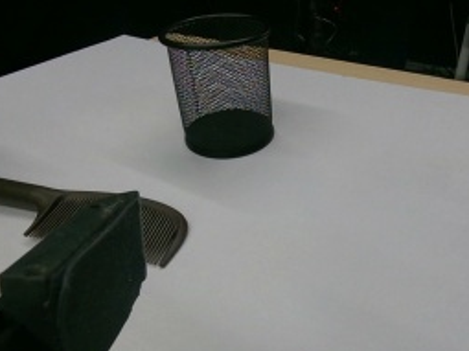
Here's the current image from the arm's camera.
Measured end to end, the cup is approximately 12.6 cm.
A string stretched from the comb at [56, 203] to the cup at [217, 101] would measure 14.0 cm.
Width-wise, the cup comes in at 7.5 cm.
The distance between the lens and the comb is 28.6 cm.
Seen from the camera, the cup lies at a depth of 31.4 cm.
